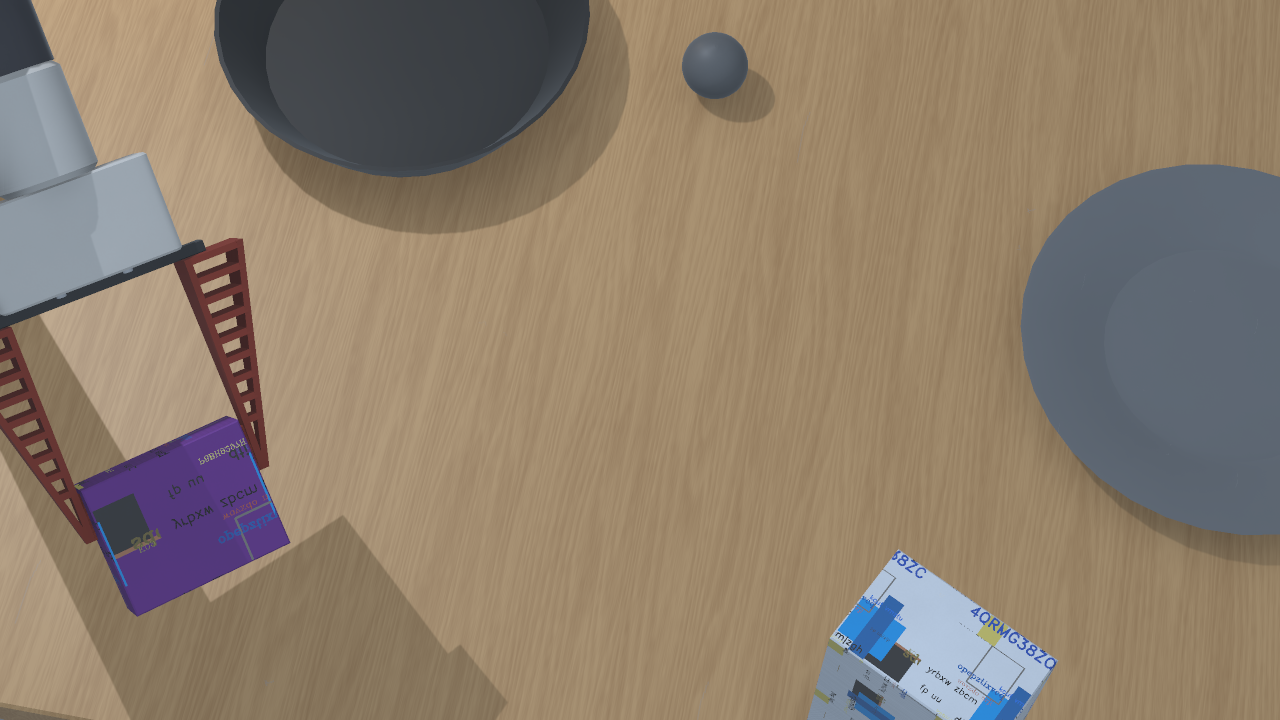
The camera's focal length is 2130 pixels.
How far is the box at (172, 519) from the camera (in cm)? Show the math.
Real span ≈ 8.5 cm
Opposite edges: (102, 552), (262, 479)
Apparent span = √((262 − 102)² + (552 − 479)²) = 176 px
Depth = focal length × real span / apparent span = 2130 × 8.5 / 176 = 102.9 cm
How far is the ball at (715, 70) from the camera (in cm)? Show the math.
Real span ≈ 4.2 cm
Opposite edges: (715, 32), (715, 98)
Apparent span = 98 − 32 = 66 px
Depth = focal length × real span / apparent span = 2130 × 4.2 / 66 = 135.5 cm
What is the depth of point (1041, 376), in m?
1.277
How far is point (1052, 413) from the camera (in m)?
1.265
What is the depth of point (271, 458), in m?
1.265
